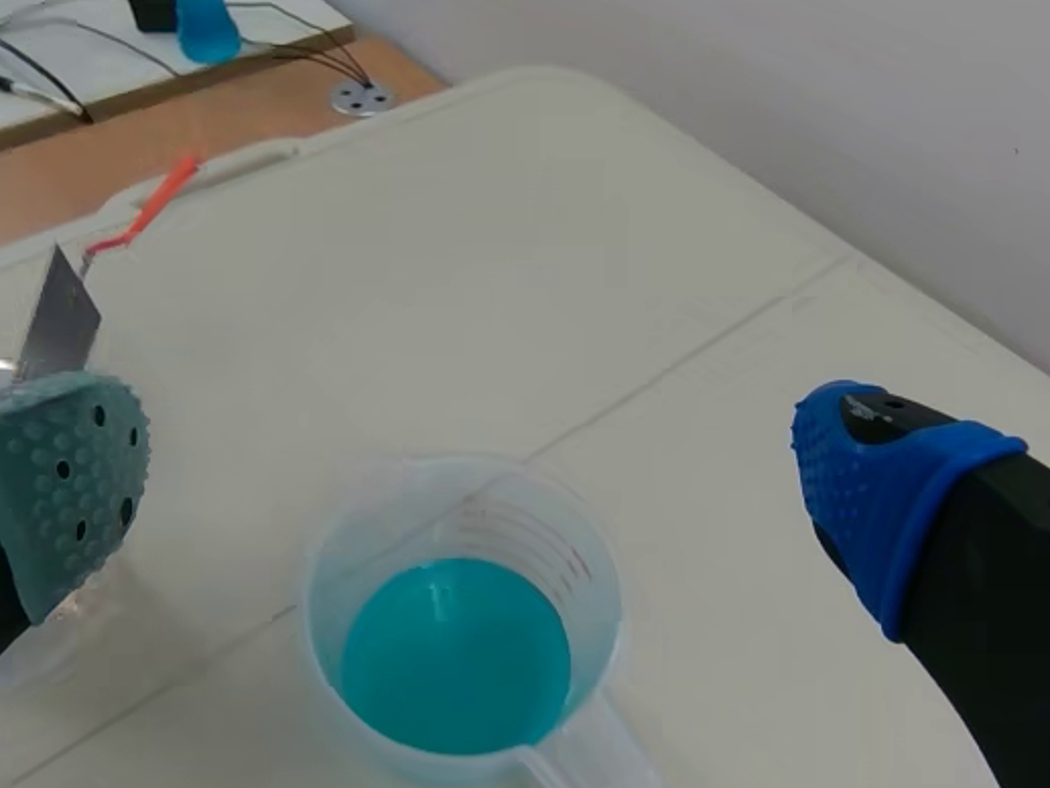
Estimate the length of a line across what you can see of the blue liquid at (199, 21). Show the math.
Actual size: about 6.1 cm
Edge pixels: (177, 31), (226, 11)
Size in the image = sqrt((226 - 177)^2 + (31 - 11)^2) = 53 px
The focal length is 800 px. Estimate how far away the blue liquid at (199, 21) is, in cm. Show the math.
Depth = focal length * actual size / size in the image = 800 * 6.1 / 53 = 92.1 cm
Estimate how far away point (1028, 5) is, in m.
0.454
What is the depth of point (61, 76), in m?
0.884
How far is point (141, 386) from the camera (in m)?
0.370
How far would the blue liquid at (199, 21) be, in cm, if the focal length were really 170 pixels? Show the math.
Depth = focal length * actual size / size in the image = 170 * 6.1 / 53 = 19.6 cm
